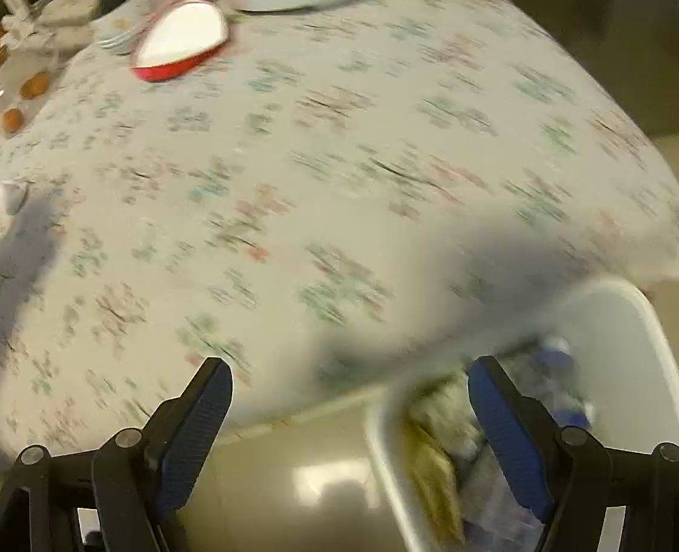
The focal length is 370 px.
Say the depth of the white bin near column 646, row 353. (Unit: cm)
20.4 cm

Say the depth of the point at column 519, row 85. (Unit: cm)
23.1 cm

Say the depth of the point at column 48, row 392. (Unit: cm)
21.9 cm

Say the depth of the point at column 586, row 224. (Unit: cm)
18.6 cm

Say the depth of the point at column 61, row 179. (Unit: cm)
30.3 cm

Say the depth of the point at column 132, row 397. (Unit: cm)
20.4 cm

